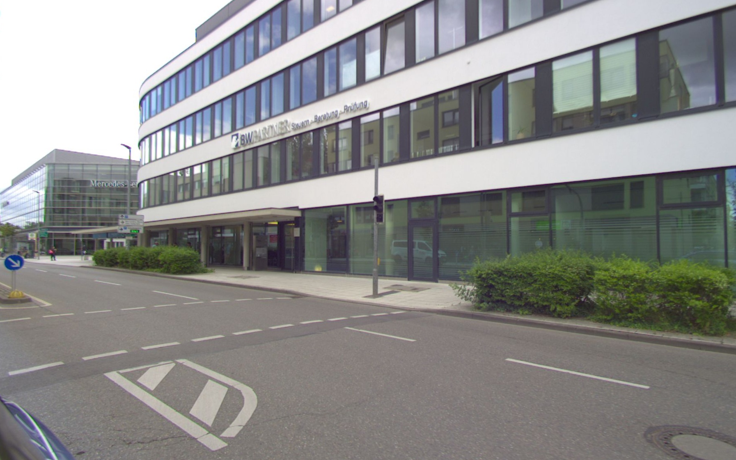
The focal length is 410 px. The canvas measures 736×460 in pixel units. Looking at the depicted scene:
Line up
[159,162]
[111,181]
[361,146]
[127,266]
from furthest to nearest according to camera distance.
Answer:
1. [111,181]
2. [159,162]
3. [127,266]
4. [361,146]

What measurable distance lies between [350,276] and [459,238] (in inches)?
224

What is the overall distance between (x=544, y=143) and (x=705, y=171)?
3.98 meters

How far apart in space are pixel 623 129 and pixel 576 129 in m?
1.18

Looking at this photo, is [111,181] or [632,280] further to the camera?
[111,181]

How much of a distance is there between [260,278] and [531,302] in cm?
1215

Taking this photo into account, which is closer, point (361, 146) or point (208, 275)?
point (361, 146)

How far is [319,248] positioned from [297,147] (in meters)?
42.9

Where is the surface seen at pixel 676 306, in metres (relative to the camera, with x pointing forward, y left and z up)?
(8.30, -6.22, -1.50)

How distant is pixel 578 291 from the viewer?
352 inches

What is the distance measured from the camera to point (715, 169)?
995 centimetres

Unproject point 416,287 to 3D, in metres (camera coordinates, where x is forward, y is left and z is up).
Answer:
(14.03, -1.66, -1.91)

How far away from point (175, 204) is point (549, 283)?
28.3 meters

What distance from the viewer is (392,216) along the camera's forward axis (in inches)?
1791

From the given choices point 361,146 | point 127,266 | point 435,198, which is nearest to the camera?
point 435,198

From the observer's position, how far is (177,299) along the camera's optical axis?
10764mm

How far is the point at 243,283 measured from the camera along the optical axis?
15757 mm

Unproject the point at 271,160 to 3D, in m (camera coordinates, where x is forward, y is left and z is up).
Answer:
(27.34, 6.50, 4.49)

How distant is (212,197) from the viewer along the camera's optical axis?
86.8 ft

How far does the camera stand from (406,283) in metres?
14.9

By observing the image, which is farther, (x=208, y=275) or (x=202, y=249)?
(x=202, y=249)

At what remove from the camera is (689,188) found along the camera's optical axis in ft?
34.1

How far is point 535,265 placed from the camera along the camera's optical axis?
8.99m
